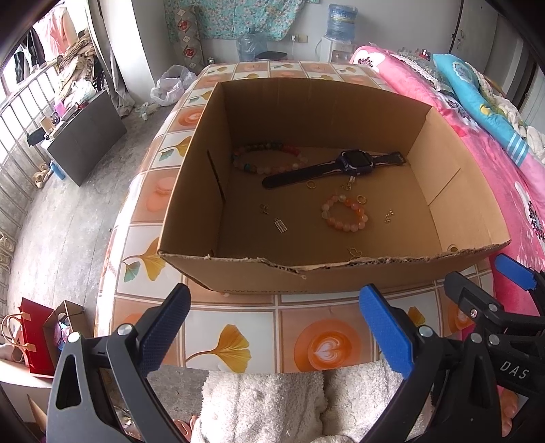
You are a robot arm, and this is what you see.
The camera is separated from the surface at (233,388) by 17.1 centimetres.
The camera is separated from the surface at (271,179) by 26.2 centimetres.
The camera is separated from the surface at (148,161) by 28.6 centimetres.
The camera is separated from the surface at (429,123) by 20.9 centimetres.
The camera is separated from the surface at (306,321) by 18.5 centimetres.
The camera is separated from the surface at (105,266) by 21.1 centimetres.
